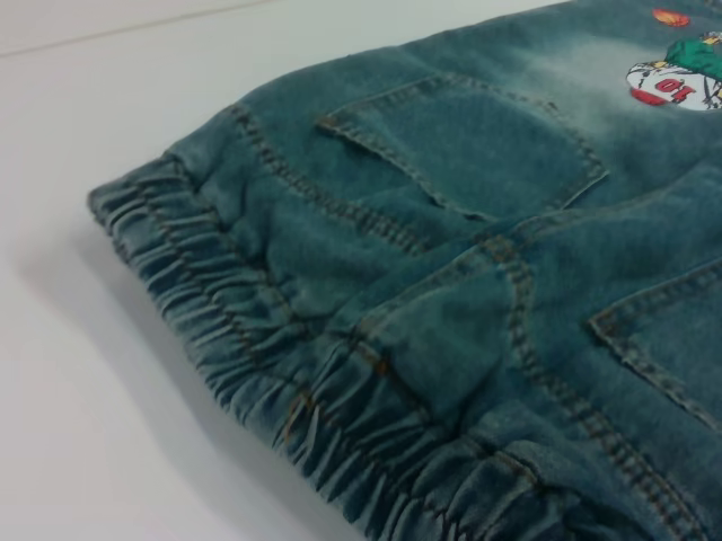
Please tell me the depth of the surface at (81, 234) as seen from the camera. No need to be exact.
Close to 30 cm.

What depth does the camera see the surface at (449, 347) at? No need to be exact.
The surface at (449, 347) sits about 25 cm away.

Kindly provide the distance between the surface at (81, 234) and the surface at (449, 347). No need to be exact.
The distance is about 16 cm.

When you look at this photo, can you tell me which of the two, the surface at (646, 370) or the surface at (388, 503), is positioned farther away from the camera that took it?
The surface at (646, 370) is further.

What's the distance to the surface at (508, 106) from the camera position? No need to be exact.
Roughly 39 cm.

